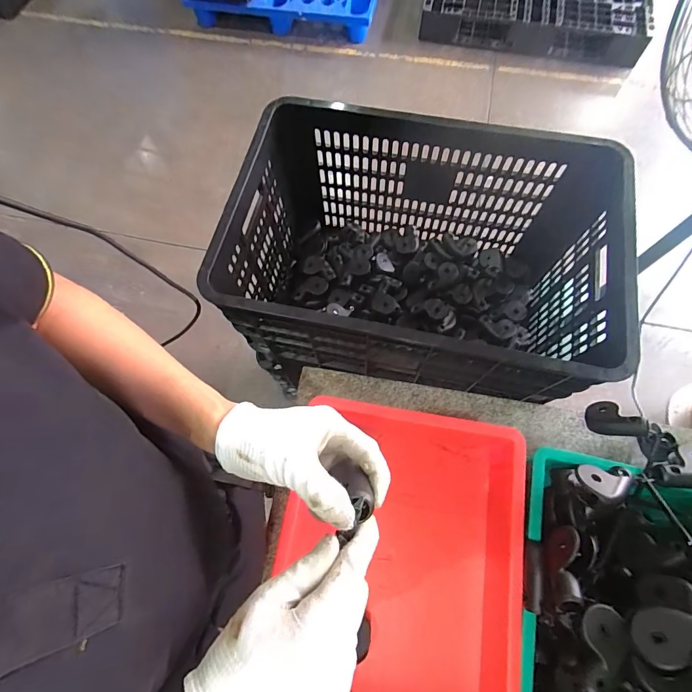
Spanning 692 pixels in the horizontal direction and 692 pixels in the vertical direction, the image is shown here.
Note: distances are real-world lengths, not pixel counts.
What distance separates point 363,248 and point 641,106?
1.69m

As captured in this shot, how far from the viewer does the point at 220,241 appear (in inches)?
20.18

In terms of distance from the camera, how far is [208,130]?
1.79 meters

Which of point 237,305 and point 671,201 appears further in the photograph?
point 671,201

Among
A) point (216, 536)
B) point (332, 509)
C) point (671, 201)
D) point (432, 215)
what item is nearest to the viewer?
point (332, 509)

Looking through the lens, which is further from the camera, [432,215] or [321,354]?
[432,215]

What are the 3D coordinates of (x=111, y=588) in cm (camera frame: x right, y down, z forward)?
(-11.3, 11.7, 18.5)

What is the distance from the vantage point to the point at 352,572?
23.8 centimetres

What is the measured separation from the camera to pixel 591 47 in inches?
63.02

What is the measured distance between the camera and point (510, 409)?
1.809 feet

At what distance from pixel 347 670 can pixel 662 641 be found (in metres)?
0.27

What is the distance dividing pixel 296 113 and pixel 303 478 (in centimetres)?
56.8

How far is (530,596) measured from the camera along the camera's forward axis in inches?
15.61

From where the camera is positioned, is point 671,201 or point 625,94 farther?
point 671,201

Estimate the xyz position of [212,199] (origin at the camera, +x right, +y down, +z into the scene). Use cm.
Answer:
(-64.4, -70.8, 185.4)

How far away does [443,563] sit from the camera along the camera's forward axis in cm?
49.0

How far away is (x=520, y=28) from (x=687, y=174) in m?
1.01

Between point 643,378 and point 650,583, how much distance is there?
3.780 feet

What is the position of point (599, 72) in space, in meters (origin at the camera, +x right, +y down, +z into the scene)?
(1.063, -1.146, 1.612)

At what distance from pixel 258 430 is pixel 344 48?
213.9 cm

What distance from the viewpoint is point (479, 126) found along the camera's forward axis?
559mm

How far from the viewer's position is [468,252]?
749mm

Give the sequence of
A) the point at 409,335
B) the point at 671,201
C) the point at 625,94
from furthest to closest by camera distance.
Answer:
the point at 671,201, the point at 625,94, the point at 409,335
